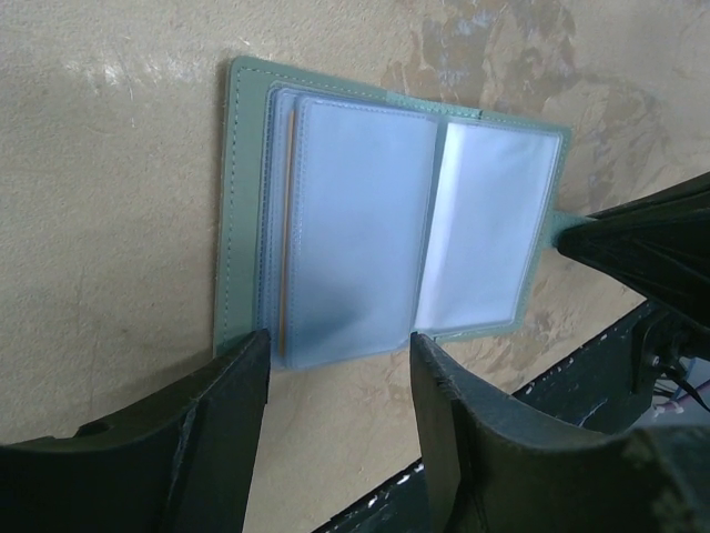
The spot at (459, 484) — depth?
I'd estimate 7.7 centimeters.
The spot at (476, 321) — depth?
I'd estimate 20.9 centimeters.
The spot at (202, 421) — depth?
I'd estimate 8.3 centimeters.
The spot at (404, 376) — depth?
I'd estimate 21.0 centimeters.
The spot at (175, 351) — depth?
I'd estimate 14.2 centimeters.
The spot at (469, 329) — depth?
I'd estimate 21.0 centimeters.
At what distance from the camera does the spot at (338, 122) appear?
14.4 centimeters, roughly.
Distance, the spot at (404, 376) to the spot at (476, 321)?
That's roughly 4.4 centimeters.
